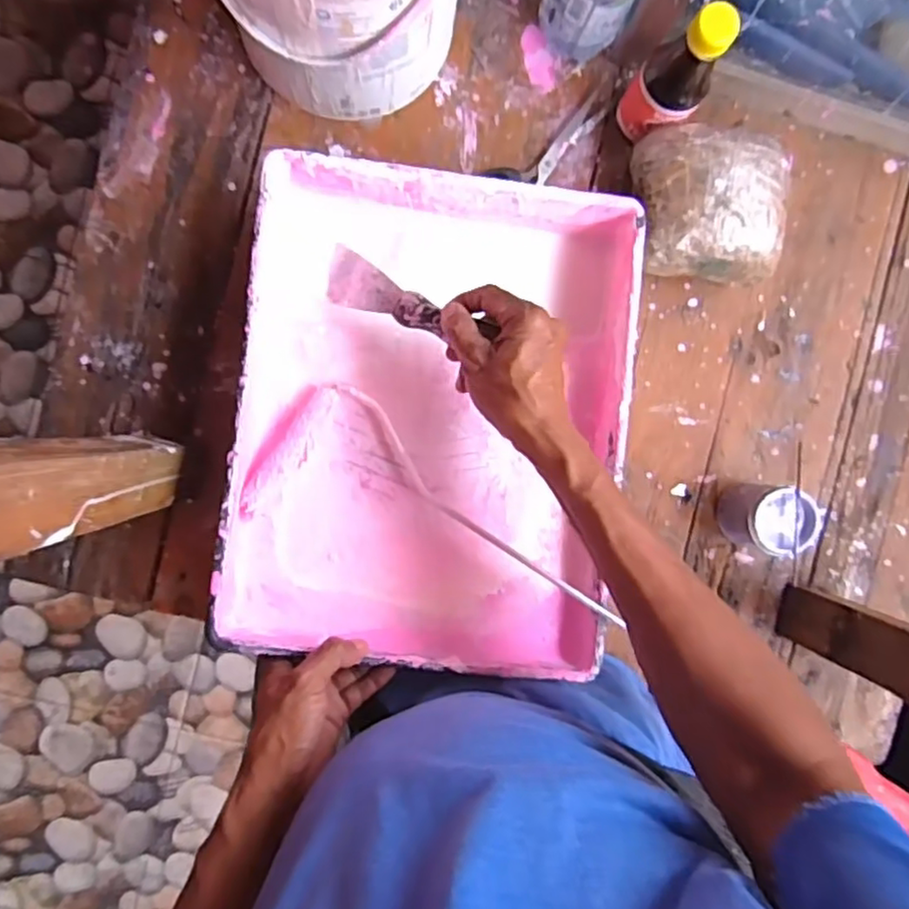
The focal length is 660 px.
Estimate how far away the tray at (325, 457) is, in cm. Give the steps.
Endpoints: (459, 173), (401, 662)
Physical span ≈ 37.1 cm
Span in the image = √((459 - 401)² + (662 - 173)²) = 492 px
Distance = focal length · physical span / span in the image = 660 · 37.1 / 492 = 49.8 cm
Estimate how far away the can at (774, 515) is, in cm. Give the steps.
Endpoints: (715, 519), (822, 519)
Physical span ≈ 9.0 cm
Span in the image = 822 - 715 = 107 px
Distance = focal length · physical span / span in the image = 660 · 9.0 / 107 = 55.5 cm
